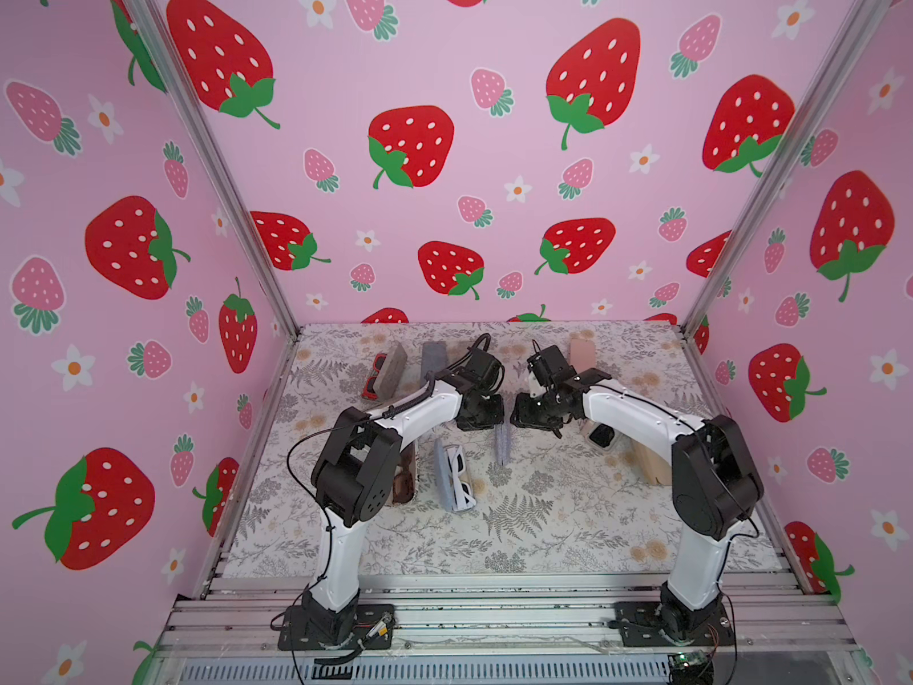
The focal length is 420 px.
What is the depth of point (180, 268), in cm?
78.8
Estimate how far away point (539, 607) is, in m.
0.787
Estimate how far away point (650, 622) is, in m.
0.751
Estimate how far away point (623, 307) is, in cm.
122.6
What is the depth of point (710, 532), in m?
0.504
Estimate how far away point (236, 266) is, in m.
1.043
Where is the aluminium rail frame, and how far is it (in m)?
(445, 630), 0.765 m
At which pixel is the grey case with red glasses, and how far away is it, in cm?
(388, 371), 104.4 cm
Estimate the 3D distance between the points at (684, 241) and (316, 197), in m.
0.903
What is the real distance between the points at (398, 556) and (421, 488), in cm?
14.6
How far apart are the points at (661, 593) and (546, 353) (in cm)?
44.3
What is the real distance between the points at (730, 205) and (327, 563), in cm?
112.2
